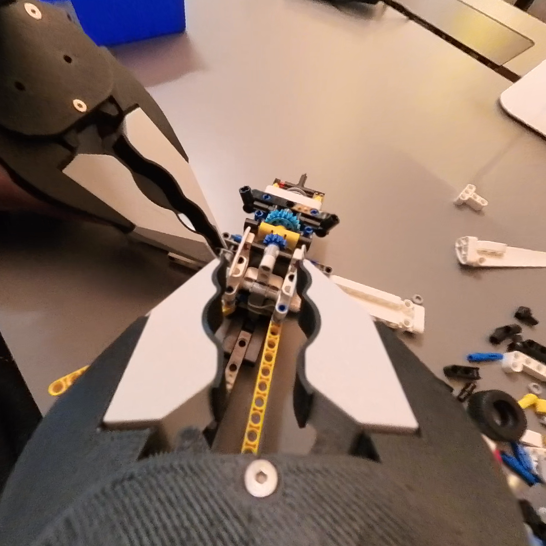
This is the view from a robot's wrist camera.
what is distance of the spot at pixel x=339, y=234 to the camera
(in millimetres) 243
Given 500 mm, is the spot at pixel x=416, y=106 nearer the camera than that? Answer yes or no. Yes.
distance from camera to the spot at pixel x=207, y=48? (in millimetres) 338
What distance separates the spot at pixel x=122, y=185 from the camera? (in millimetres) 153
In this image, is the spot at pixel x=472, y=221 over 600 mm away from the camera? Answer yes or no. No.
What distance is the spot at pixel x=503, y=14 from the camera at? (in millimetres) 446
